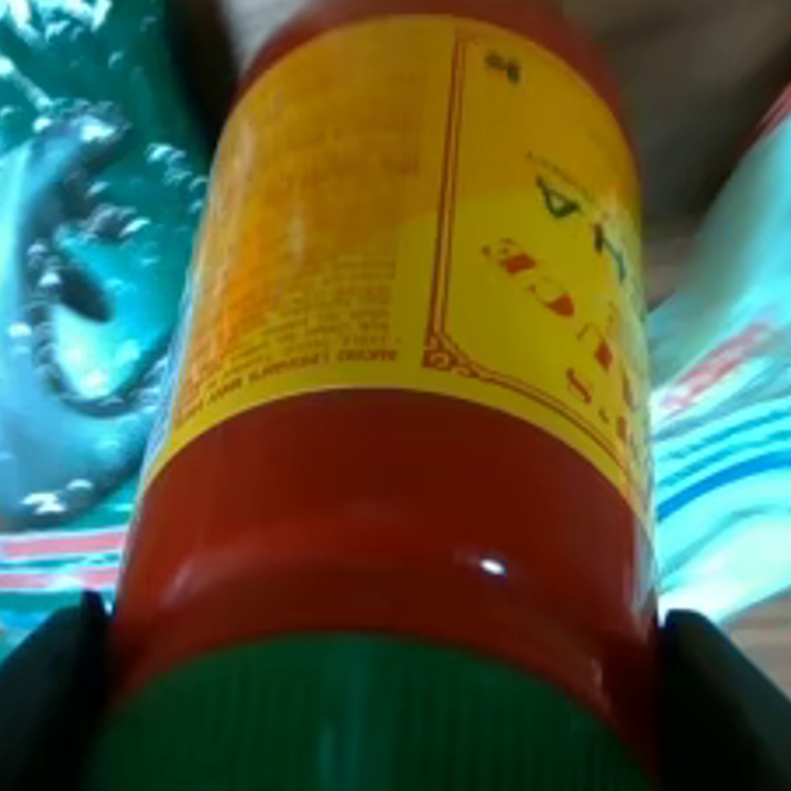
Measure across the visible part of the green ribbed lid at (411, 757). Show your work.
Actual size: about 3.7 cm
Edges: (92, 757), (631, 757)
Size in pixels = 631 - 92 = 539 px
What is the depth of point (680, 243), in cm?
21.0
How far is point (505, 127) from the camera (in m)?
0.120
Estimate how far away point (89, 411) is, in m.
0.255
